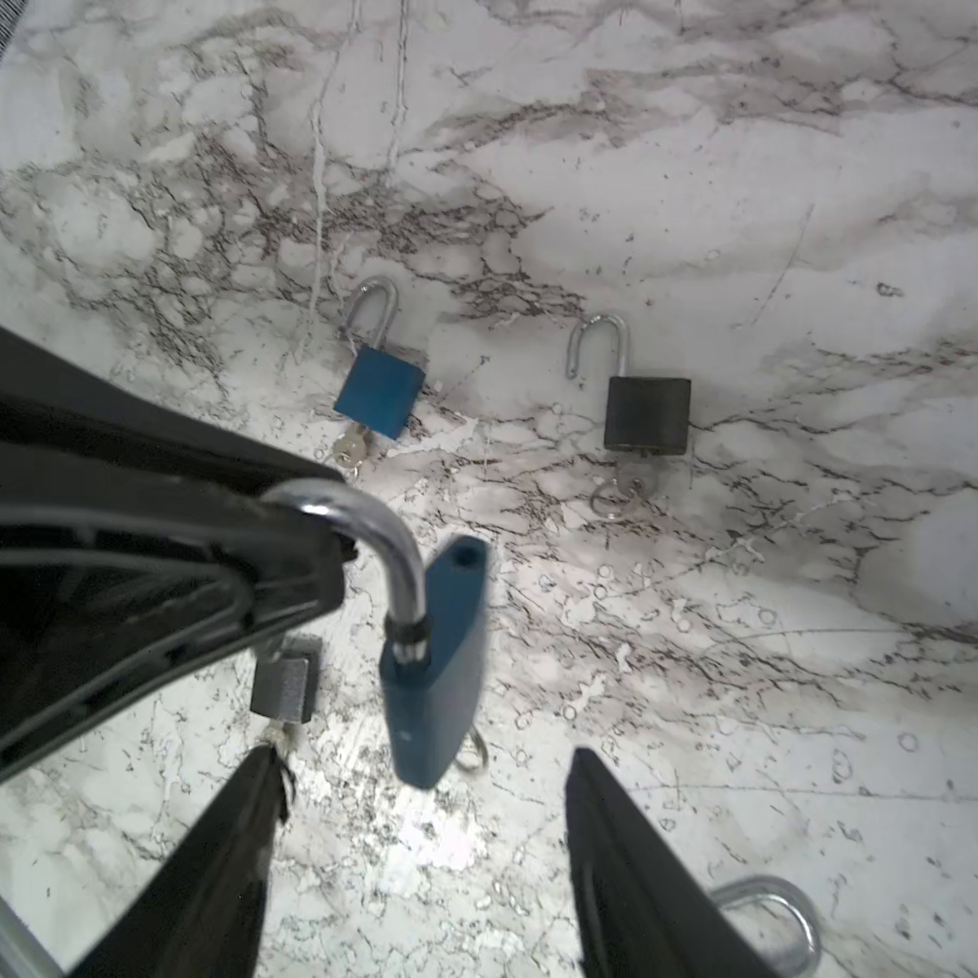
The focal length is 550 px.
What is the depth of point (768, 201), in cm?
23.2
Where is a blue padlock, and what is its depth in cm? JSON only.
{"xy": [382, 385], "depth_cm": 26.5}
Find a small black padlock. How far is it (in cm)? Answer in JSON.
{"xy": [649, 402], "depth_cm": 22.4}
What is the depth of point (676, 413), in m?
0.220
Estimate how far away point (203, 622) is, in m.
0.080
